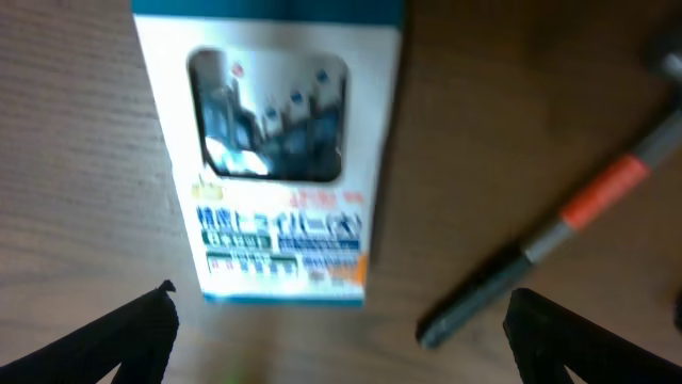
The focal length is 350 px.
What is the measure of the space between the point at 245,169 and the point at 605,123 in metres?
0.14

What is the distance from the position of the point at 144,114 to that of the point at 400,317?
0.17m

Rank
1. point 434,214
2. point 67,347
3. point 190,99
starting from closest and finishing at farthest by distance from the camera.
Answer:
1. point 67,347
2. point 190,99
3. point 434,214

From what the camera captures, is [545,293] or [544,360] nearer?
[544,360]

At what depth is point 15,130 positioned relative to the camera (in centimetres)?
13.8

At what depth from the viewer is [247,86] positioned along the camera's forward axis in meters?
0.11

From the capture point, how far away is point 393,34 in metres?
0.10

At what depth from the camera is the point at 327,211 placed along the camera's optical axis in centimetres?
13.5

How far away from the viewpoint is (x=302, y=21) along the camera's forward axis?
0.320ft

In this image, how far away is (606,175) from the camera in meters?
0.15

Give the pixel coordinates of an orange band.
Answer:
[605,192]

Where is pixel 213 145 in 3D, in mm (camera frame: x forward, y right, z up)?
(119, -43, 16)

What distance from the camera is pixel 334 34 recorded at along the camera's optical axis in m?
0.10

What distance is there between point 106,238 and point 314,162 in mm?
118

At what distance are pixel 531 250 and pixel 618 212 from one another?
0.04 metres

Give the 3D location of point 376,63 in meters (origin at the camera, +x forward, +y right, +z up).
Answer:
(0.107, 0.012, 0.039)

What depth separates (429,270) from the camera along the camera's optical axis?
181mm

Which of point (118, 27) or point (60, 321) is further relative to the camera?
point (60, 321)
